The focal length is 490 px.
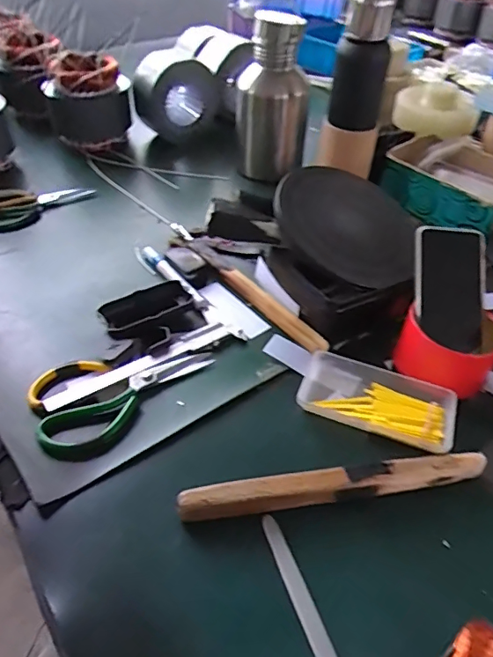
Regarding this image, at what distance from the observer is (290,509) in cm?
43.2

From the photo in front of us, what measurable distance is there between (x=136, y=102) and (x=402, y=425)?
80.7cm

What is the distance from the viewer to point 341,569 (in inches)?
16.03

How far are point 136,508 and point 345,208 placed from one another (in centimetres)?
43.1

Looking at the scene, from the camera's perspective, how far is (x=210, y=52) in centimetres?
103.8

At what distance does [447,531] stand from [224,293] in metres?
0.378

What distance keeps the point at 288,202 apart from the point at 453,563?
1.375 feet

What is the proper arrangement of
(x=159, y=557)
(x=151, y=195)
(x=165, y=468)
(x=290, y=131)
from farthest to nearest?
1. (x=151, y=195)
2. (x=290, y=131)
3. (x=165, y=468)
4. (x=159, y=557)

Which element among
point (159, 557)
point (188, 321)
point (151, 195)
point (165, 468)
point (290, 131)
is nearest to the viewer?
point (159, 557)

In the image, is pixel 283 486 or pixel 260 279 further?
pixel 260 279

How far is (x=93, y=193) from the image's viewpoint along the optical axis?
33.38 inches

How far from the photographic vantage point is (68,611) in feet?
1.248

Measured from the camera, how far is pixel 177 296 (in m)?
0.617

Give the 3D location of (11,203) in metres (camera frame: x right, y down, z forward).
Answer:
(-0.381, -0.204, 0.799)

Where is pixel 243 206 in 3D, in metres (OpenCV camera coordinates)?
(-0.004, -0.146, 0.587)

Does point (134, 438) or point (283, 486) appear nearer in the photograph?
point (283, 486)

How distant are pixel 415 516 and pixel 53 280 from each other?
1.738 feet

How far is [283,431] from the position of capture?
0.503 metres

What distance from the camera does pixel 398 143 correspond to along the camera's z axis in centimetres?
85.0

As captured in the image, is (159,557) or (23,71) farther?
(23,71)

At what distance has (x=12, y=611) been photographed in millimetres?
1074

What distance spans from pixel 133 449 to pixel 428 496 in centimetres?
28.1

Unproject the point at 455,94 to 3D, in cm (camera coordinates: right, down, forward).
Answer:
(37.9, -42.3, 89.0)
